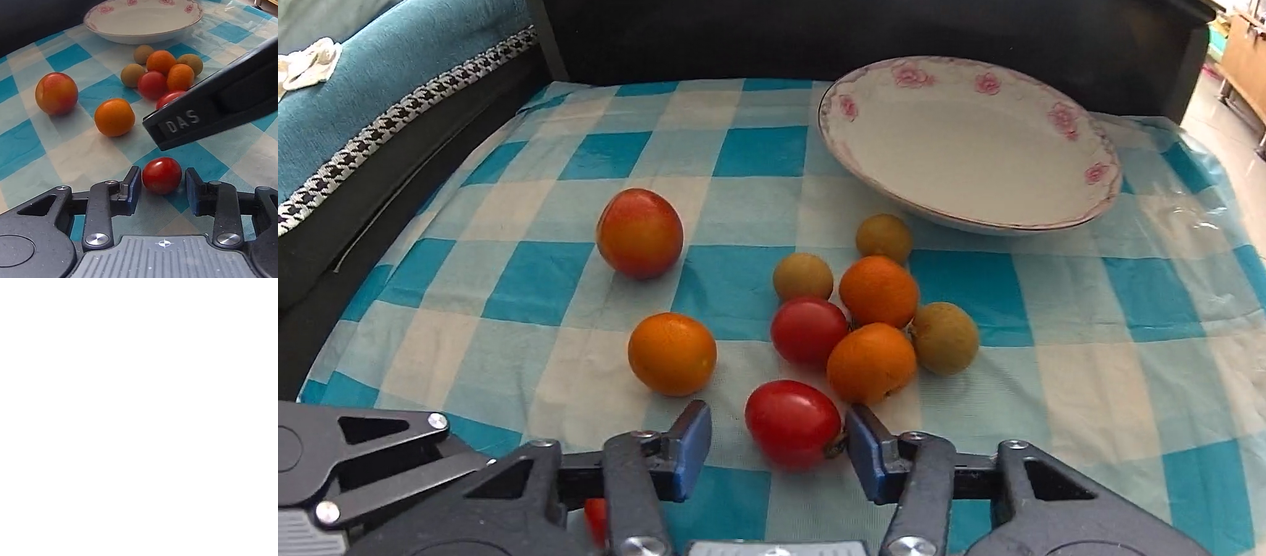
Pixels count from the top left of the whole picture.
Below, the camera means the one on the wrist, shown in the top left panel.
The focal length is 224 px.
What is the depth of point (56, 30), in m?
0.345
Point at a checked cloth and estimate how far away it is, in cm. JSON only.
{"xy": [15, 147], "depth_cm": 18.1}
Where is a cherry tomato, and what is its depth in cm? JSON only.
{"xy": [161, 175], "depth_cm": 14.8}
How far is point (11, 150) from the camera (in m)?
0.178
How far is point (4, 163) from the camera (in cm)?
16.7
